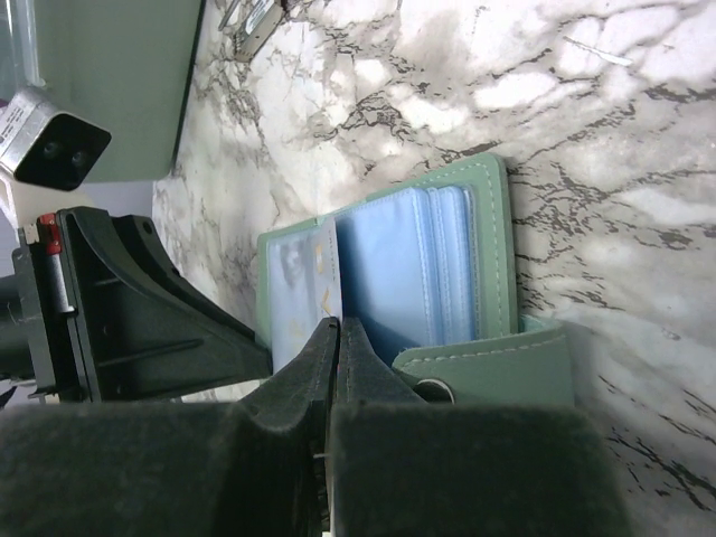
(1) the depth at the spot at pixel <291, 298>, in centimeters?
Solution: 20.5 centimeters.
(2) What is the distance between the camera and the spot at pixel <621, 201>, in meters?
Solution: 0.090 meters.
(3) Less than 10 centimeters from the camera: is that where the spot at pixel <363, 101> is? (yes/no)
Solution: No.
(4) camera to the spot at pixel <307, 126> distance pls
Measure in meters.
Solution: 0.204 meters.
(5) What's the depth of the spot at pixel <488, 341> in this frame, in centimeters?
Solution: 9.8 centimeters.
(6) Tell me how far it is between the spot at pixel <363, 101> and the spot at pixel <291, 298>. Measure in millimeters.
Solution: 93 millimeters.
